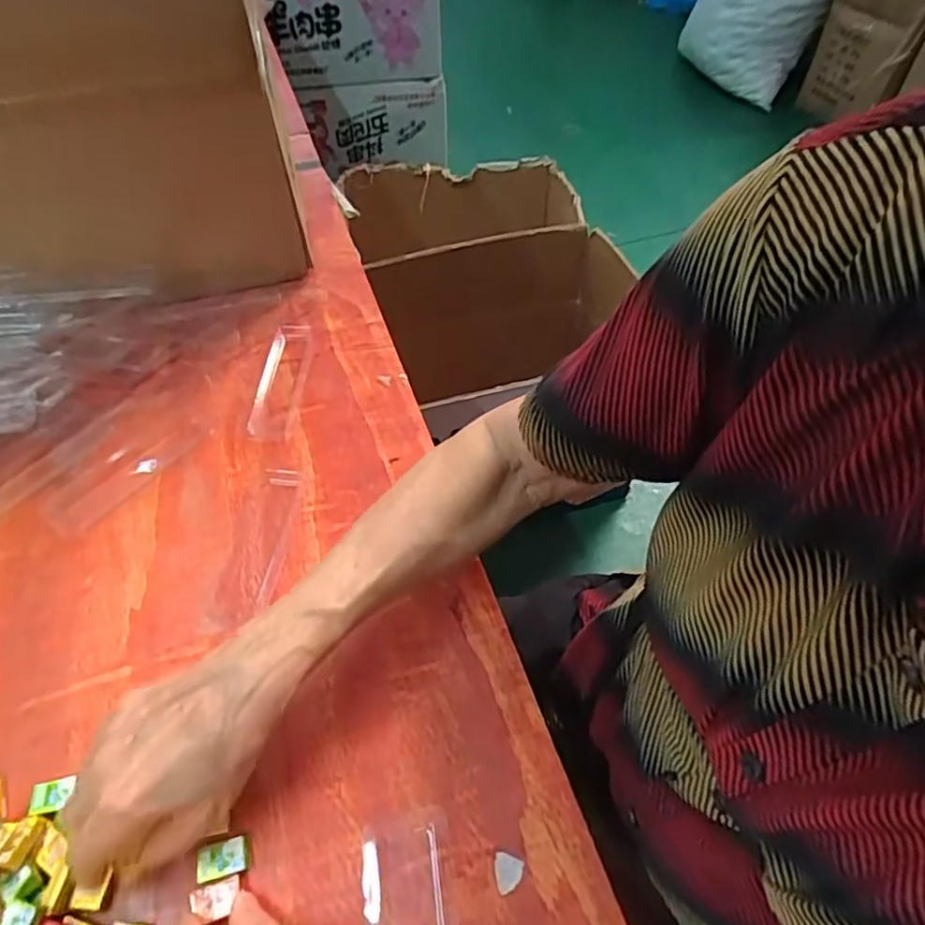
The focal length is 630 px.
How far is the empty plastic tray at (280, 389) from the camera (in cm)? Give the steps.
Edges: (298, 325), (265, 438)
Actual size ≈ 10.3 cm
Size in the image = √((298 − 265)² + (438 − 325)²) = 118 px
Depth = focal length × actual size / size in the image = 630 × 10.3 / 118 = 55.0 cm
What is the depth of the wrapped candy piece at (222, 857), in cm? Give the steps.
Edges: (196, 867), (249, 852)
Actual size ≈ 2.9 cm
Size in the image = √((249 − 196)² + (867 − 852)²) = 55 px
Depth = focal length × actual size / size in the image = 630 × 2.9 / 55 = 33.2 cm
